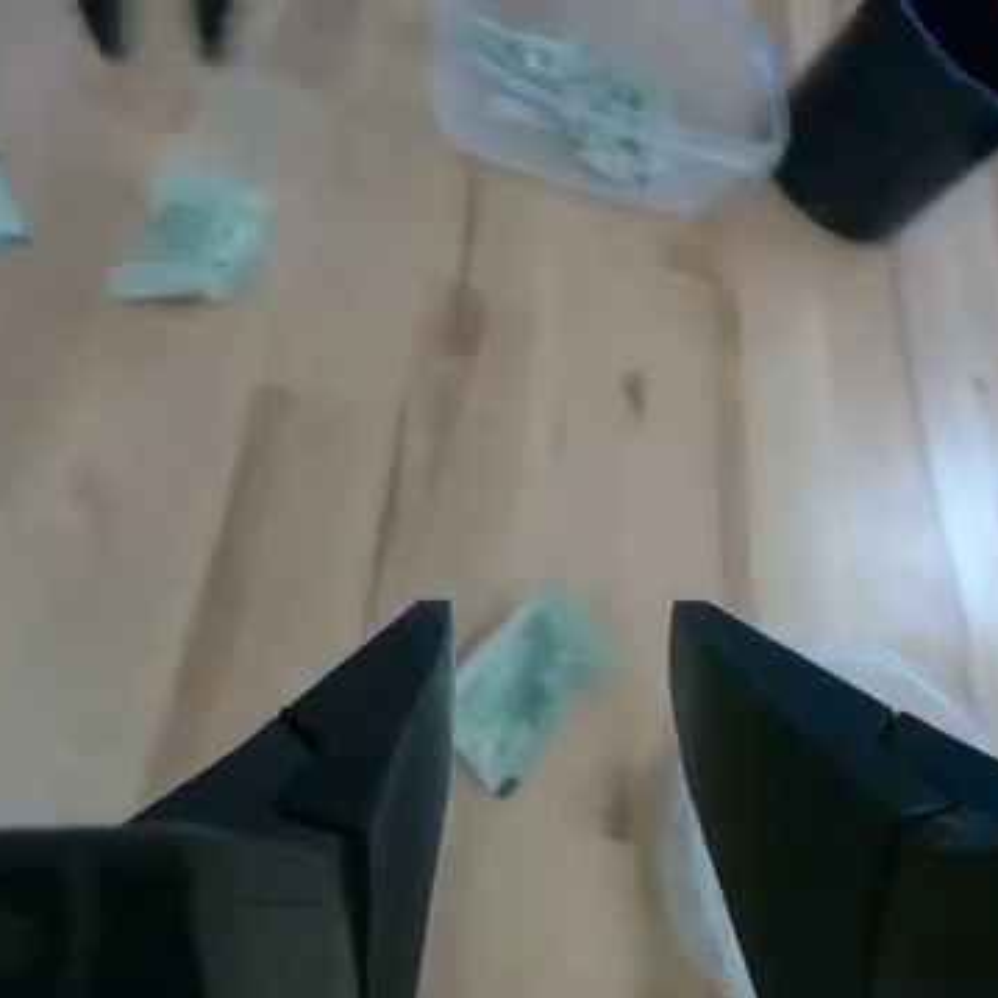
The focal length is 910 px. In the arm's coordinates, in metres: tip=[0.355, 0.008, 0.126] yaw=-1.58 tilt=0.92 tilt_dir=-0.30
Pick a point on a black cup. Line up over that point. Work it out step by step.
Black cup: at (935, 79)
Going straight down, the gripper lands at: (338, 823)
Offset right in the picture ≈ 0.194 m
Offset up in the picture ≈ 0.275 m
Picture right, in the arm's axes = (cos(yaw), sin(yaw)) = (cos(-1.58), sin(-1.58)) = (-0.009, -1.000)
Picture up, in the arm's axes = (-sin(yaw), cos(yaw)) = (1.000, -0.009)
Move = offset right · picture right + offset up · picture up = 0.194 · (-0.009, -1.000) + 0.275 · (1.000, -0.009) = (0.273, -0.196) m
Target = tip + move = (0.355, 0.008) + (0.273, -0.196) = (0.628, -0.188) m
Length of the move = √(0.273² + (-0.196)²) = 0.336 m
Lined up to begin with (within 0.02 m)? 0.336 ≥ 0.02, so no
